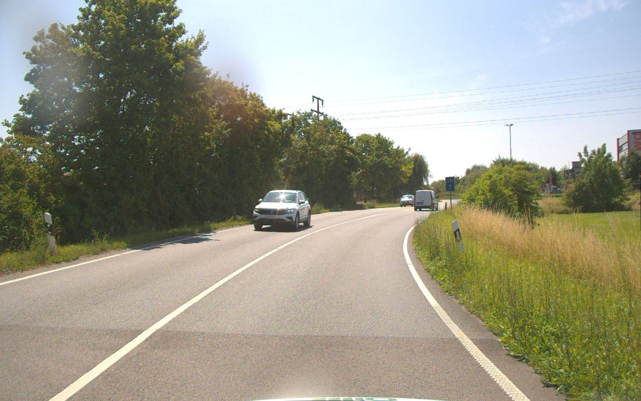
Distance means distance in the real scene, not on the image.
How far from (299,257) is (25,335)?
801cm

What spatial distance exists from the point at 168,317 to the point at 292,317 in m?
1.55

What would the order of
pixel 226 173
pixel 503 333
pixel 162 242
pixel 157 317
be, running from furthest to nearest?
pixel 226 173, pixel 162 242, pixel 157 317, pixel 503 333

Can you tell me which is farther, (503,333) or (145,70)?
(145,70)

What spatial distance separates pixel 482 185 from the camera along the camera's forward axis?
2941cm

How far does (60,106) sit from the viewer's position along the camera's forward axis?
20.4 meters

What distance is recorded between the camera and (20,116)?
18.6 m

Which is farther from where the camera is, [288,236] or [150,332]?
[288,236]

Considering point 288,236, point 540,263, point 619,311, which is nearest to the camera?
point 619,311

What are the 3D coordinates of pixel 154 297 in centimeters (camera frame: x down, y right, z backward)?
(143, -256, -803)

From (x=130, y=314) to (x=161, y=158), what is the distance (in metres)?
16.3

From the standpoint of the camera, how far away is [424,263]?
1235 cm

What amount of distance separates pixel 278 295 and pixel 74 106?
14495mm

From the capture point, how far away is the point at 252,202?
1261 inches

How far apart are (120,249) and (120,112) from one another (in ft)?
21.1

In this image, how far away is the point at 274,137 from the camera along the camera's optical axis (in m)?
34.6

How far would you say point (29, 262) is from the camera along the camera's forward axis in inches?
418

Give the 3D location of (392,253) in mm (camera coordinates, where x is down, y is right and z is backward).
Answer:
(1475, 1831, -14860)

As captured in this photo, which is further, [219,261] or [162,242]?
[162,242]

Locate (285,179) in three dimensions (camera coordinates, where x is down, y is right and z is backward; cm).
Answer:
(-129, -312, -4188)

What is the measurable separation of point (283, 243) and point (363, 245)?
101 inches

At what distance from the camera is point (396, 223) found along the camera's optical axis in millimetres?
29248

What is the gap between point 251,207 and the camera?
106 ft
